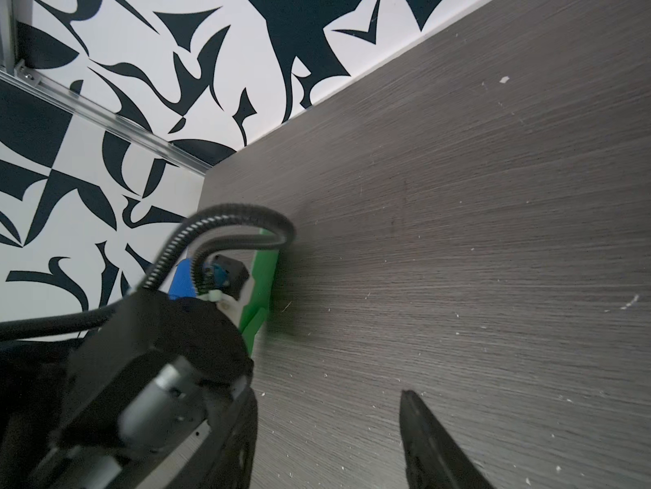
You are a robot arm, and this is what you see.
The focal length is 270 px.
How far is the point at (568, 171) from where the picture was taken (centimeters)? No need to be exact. I'd say 22 cm.
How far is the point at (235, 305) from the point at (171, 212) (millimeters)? Somewhere around 627 mm.
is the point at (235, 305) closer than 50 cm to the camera yes
